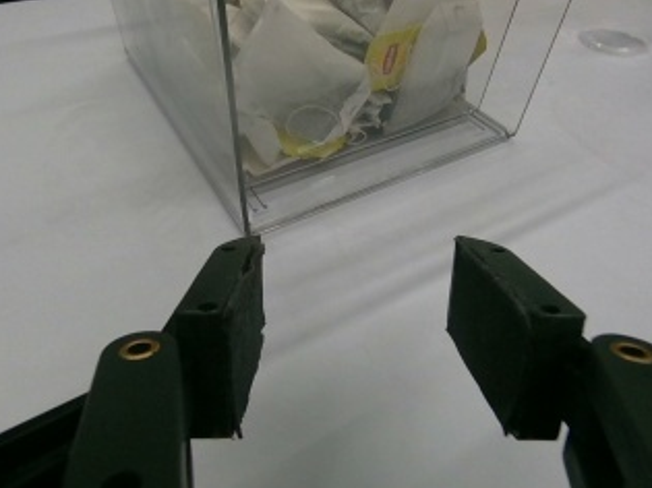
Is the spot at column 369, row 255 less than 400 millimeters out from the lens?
yes
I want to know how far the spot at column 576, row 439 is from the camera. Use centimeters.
6.9 centimeters
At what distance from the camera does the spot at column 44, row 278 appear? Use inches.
6.4 inches
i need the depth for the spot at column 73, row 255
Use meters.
0.171 meters
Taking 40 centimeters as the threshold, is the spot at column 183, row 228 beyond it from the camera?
no
